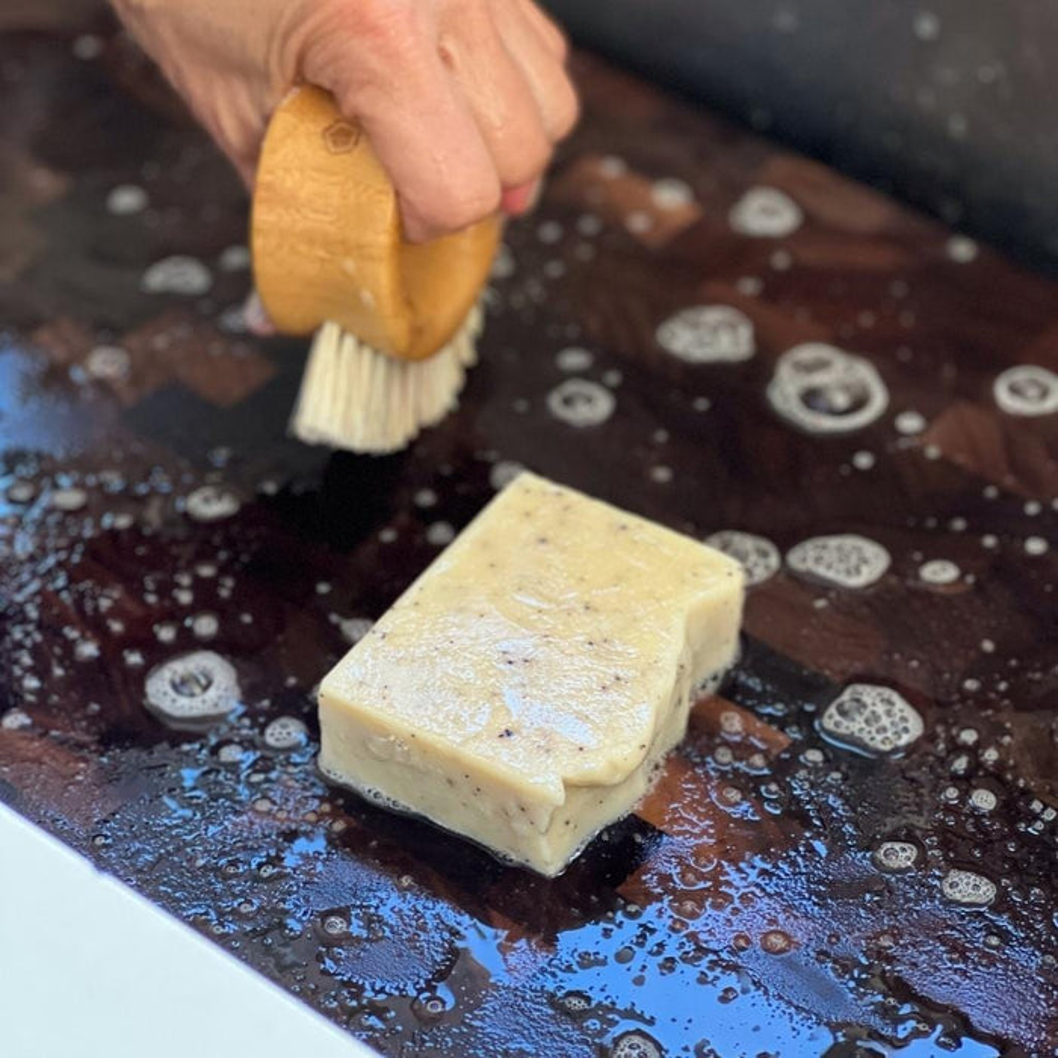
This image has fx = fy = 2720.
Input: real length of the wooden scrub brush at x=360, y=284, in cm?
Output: It measures roughly 8 cm.
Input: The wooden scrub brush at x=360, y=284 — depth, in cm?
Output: Roughly 57 cm.
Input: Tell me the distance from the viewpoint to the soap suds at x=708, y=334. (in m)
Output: It's 0.66 m away.
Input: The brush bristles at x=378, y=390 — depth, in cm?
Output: Roughly 61 cm from the viewpoint.
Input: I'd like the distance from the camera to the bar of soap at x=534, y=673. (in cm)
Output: Looks like 54 cm.
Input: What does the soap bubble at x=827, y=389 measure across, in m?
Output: Just about 0.03 m.
